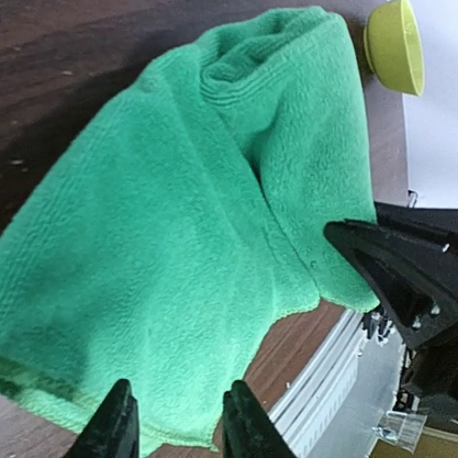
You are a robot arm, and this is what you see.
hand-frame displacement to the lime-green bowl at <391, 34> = right by 204 mm, up by 118 mm and forward by 273 mm
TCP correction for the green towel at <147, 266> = left by 12 mm and up by 12 mm
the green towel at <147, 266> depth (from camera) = 133 mm
